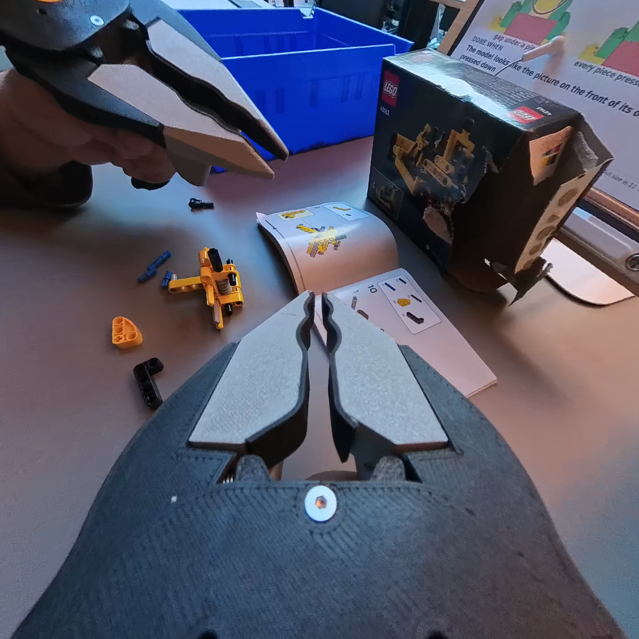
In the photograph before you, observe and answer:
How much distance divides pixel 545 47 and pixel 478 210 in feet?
0.444

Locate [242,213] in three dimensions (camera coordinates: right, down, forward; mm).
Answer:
(-81, -111, 281)

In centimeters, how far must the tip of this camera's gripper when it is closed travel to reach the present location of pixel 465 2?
32.6

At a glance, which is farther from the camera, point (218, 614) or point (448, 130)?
point (448, 130)

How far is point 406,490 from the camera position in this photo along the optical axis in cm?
5.2

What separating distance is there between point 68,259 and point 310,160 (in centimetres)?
28.5

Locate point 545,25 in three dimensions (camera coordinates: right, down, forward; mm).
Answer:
(175, -228, 208)

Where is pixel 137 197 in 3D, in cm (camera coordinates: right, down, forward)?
(-19.2, -12.9, 28.3)

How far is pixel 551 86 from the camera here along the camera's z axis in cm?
20.7

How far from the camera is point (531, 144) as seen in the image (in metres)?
0.149

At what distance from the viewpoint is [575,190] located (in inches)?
5.72

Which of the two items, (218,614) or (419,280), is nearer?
(218,614)

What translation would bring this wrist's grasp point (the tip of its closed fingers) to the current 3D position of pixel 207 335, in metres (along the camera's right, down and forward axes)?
(-0.082, 0.026, 0.044)

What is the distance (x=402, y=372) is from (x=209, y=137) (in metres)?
0.168

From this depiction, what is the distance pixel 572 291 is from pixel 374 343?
0.858ft

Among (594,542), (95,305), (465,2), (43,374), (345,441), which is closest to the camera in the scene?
(345,441)

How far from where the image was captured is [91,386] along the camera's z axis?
0.170m

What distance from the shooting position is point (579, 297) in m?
0.242

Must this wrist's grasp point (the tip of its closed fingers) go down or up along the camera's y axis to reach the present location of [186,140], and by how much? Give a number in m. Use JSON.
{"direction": "up", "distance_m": 0.088}

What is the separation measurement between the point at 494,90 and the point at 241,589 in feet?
0.845

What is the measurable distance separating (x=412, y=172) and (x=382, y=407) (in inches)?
9.13

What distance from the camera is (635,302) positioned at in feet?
0.817

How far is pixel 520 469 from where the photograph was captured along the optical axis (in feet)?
0.195

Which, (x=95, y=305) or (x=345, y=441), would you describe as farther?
(x=95, y=305)

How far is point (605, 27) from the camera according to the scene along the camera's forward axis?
0.185m

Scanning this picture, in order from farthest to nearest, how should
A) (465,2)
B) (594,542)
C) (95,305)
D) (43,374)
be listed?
(465,2) > (95,305) > (43,374) > (594,542)

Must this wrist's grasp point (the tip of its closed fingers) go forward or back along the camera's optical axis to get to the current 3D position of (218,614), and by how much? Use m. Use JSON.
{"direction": "back", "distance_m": 0.115}
